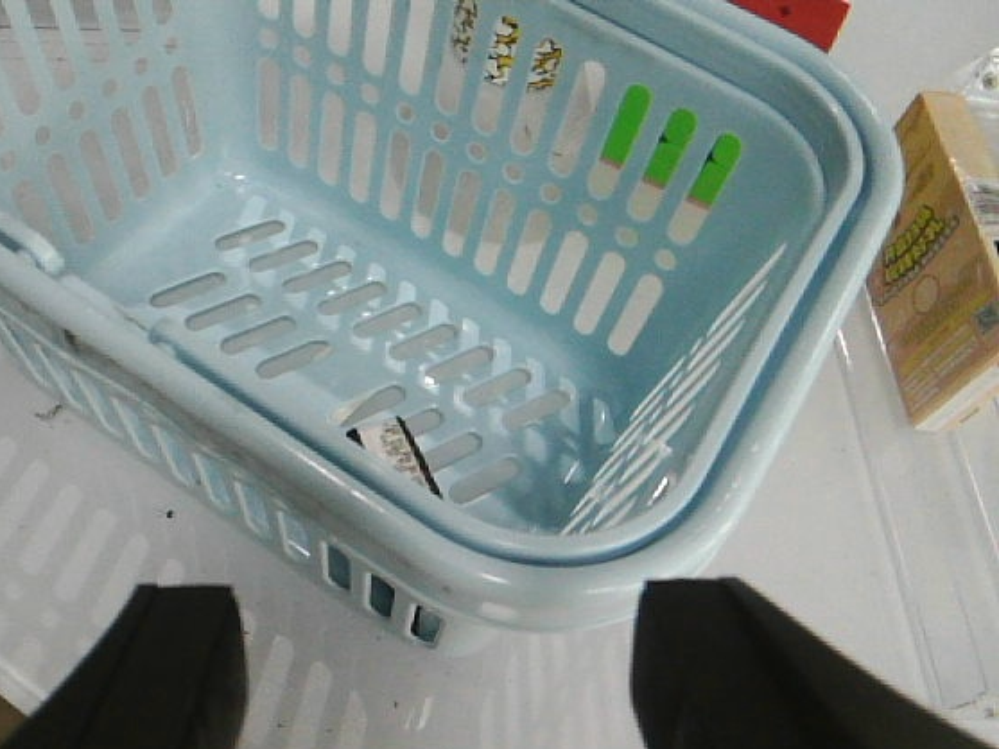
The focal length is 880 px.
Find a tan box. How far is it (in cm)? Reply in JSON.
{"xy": [933, 285], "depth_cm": 43.6}
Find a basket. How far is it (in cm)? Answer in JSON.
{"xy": [562, 233], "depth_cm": 39.3}
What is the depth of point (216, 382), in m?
0.210
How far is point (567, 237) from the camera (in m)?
0.393
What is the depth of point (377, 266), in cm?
46.1
